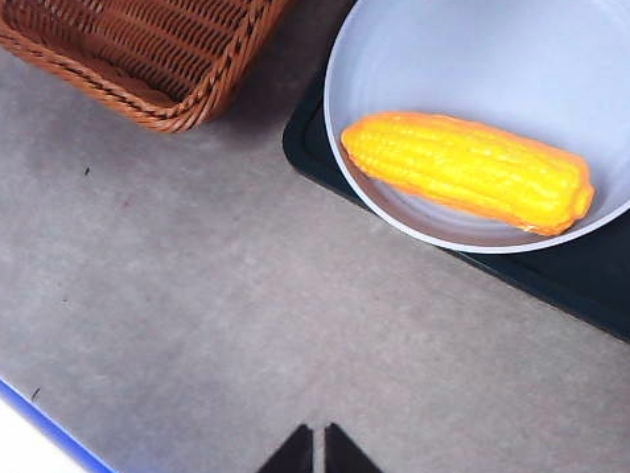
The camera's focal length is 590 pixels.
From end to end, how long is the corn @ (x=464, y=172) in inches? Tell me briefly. Probably 5.4 in.
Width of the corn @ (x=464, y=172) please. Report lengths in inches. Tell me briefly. Something like 1.8 in.
